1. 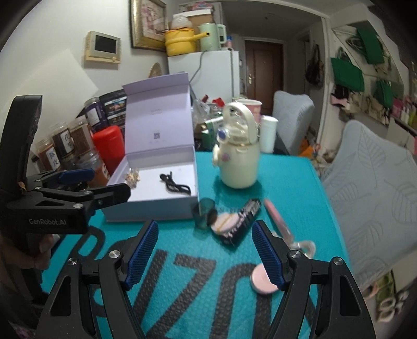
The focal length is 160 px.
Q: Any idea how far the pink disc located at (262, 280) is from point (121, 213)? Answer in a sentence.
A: They're about 29.1 centimetres apart.
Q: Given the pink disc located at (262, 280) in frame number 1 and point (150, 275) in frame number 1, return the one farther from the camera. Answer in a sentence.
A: Point (150, 275) in frame number 1 is the more distant one.
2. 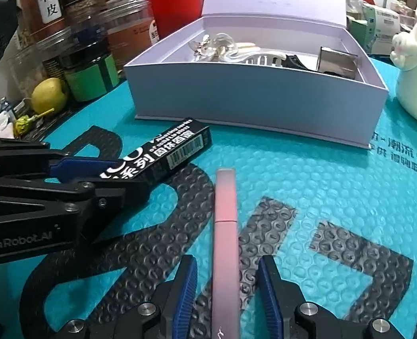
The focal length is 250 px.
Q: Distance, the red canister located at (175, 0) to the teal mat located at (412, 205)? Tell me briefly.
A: About 38.4 centimetres, straight-line.
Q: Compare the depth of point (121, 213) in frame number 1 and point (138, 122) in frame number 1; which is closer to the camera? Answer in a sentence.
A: The nearer one is point (121, 213) in frame number 1.
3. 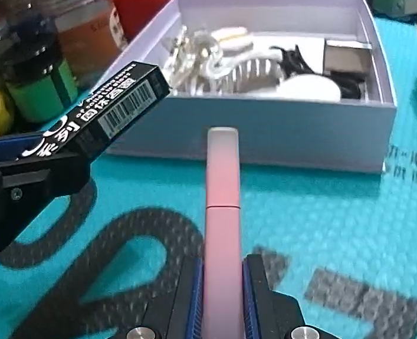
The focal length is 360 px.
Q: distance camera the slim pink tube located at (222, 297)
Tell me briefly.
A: About 10.5 centimetres.
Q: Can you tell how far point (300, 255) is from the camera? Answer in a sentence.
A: It's 20.6 centimetres away.
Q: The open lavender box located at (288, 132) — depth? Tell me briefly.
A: Looks like 23.7 centimetres.
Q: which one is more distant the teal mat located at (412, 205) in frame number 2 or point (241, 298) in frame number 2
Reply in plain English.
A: Looks like the teal mat located at (412, 205) in frame number 2.
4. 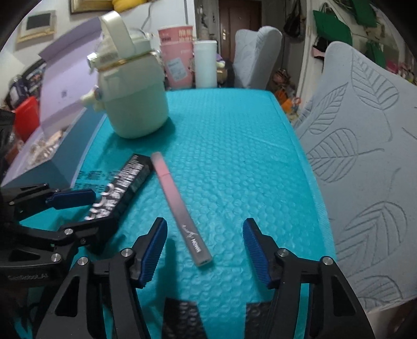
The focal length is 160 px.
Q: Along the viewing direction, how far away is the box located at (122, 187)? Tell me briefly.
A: Roughly 14.0 centimetres from the viewpoint.
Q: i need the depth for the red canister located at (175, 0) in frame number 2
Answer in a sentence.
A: Its depth is about 30.3 centimetres.
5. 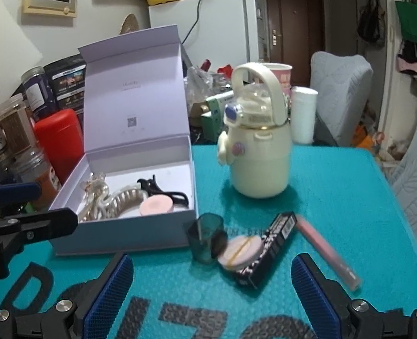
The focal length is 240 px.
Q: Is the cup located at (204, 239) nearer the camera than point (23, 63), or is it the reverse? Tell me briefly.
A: Closer: the cup located at (204, 239)
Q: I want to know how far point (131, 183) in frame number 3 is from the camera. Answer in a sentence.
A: Point (131, 183) in frame number 3 sits about 27.0 centimetres away.
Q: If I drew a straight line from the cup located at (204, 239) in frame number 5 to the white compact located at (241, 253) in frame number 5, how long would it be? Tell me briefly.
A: About 4.2 centimetres, straight-line.
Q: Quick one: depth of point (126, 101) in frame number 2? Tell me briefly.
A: 27.0 centimetres, roughly.
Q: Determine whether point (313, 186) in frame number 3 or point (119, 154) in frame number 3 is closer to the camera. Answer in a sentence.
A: Point (313, 186) in frame number 3 sits closer.
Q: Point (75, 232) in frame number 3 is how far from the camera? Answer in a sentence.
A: Its depth is about 24.4 centimetres.
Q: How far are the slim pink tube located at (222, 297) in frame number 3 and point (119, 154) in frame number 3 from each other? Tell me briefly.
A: Estimated: 21.1 centimetres.
